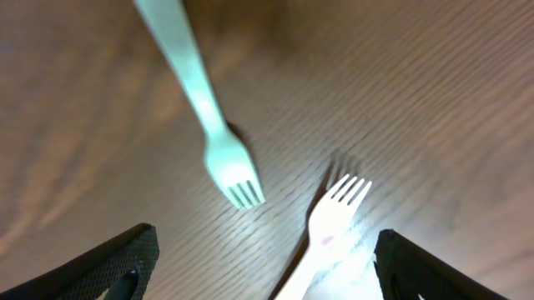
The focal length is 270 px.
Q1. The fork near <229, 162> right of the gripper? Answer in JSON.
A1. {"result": false}

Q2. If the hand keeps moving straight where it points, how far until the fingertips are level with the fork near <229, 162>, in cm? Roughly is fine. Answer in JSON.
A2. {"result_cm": 8}

